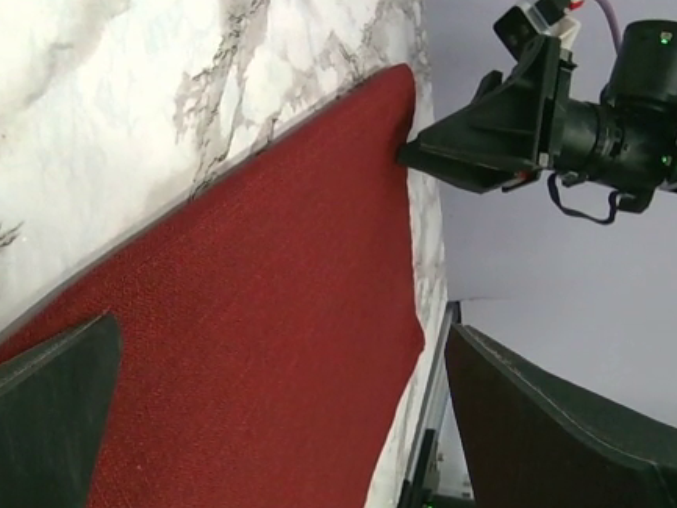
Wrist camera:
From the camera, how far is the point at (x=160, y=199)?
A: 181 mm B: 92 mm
A
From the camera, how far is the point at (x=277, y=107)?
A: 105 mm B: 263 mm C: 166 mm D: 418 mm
B
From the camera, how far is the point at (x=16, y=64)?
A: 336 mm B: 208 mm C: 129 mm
C
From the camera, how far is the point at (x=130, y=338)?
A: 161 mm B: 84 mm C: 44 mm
A
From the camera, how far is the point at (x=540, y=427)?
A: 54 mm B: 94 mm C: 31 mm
B
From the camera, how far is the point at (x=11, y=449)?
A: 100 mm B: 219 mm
A
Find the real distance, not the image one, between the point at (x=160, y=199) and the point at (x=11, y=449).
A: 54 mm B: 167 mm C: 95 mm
C
